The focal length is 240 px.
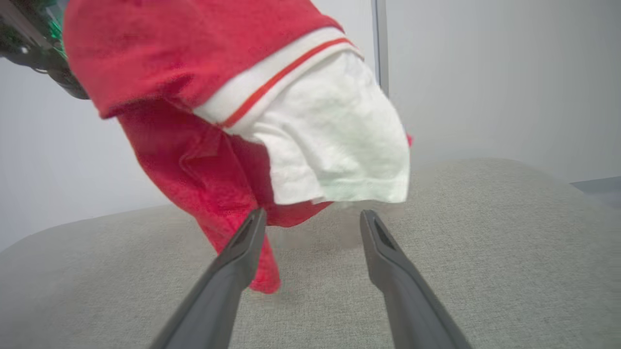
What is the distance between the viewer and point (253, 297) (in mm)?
233

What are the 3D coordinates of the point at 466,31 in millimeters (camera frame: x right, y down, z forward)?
(371, -382, 552)

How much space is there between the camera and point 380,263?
0.08 m

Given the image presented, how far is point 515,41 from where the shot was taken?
56.1 cm

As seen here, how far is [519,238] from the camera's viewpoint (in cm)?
24.2

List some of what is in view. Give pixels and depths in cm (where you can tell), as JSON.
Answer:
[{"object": "garment", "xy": [194, 62]}, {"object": "white sleeve", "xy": [335, 145]}, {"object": "worktop", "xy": [485, 243], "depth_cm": 24.4}]

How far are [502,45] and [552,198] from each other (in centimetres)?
48.5

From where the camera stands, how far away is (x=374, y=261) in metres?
0.09

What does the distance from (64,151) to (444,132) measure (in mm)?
1069

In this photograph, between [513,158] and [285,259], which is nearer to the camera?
[285,259]

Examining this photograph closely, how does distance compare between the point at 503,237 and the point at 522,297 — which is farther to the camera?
the point at 503,237

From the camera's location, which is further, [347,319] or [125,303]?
[125,303]

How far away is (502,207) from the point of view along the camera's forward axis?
0.948ft

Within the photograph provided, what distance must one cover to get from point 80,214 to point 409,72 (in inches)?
41.99

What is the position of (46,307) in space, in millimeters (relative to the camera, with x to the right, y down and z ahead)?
(-323, 142, 272)

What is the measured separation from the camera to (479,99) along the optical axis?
2.043 feet

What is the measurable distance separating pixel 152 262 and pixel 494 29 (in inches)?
33.17

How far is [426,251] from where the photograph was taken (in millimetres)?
246
